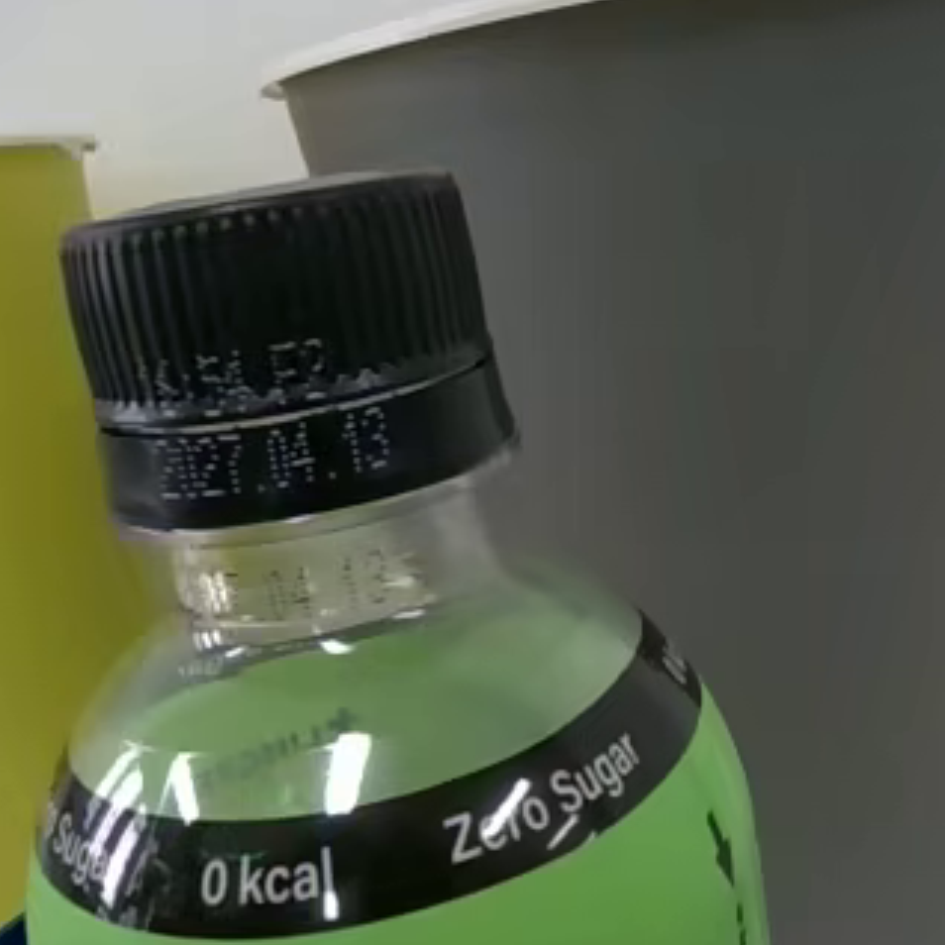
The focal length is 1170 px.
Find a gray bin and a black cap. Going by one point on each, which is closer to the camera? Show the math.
Gray bin: at (875, 352), depth ≈ 19.4 cm
Black cap: at (316, 346), depth ≈ 7.6 cm
Depths: 7.6 < 19.4
Answer: black cap
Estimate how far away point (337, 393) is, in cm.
7.8
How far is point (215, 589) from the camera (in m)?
0.08
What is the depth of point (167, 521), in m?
0.08
